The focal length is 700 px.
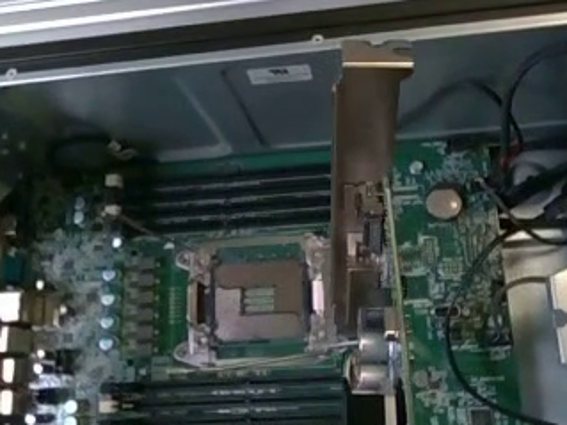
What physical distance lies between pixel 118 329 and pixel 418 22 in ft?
0.85

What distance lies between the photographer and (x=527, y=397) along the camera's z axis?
392mm

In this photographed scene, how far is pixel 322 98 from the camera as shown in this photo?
1.164 feet

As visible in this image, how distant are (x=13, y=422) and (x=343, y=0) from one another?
34.7 centimetres

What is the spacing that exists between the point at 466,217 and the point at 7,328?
277 millimetres

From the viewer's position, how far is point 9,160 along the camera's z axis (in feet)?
1.35

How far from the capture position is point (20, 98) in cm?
33.2

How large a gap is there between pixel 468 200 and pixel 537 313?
76 mm

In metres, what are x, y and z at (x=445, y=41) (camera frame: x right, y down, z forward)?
(0.068, -0.071, 0.287)

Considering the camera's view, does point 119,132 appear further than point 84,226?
No

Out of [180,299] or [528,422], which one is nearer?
[528,422]

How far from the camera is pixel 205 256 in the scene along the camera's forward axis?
0.43m

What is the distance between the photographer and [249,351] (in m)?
0.41

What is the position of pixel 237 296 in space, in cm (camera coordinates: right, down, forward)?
(-2.7, 4.9, 42.2)

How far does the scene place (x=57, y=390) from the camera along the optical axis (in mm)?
428

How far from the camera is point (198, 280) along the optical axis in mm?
428

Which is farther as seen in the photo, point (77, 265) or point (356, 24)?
point (77, 265)

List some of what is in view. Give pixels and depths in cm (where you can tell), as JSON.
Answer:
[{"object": "motherboard", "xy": [447, 267], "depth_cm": 40.7}, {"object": "gpu", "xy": [368, 230]}]
